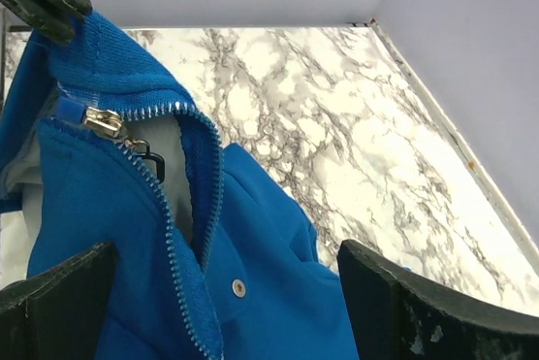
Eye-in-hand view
<question>For this frame, decide whether the end effector is aligned with the silver zipper slider at (x=105, y=122) to within 3.4 cm. Reply YES or NO.</question>
<answer>NO.</answer>
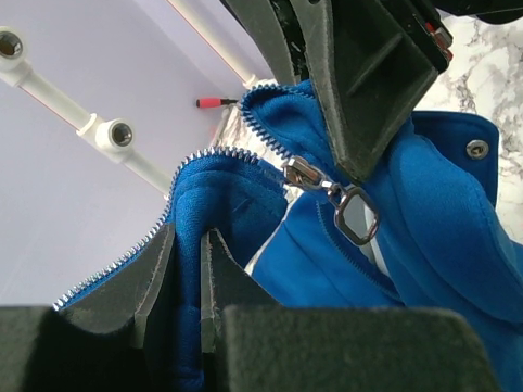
<question>For this frame, decide whether the end effector is aligned with the metal zipper slider at (x=304, y=176) to within 2.1 cm. Reply YES or NO.</question>
<answer>NO.</answer>
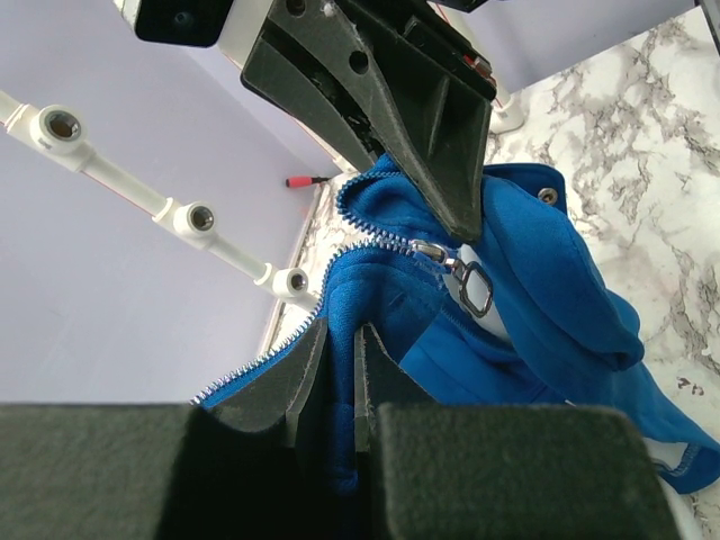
<question>For this frame, decide whether the end effector is aligned with the metal zipper slider at (x=439, y=253) to within 2 cm. Reply YES or NO.</question>
<answer>NO.</answer>
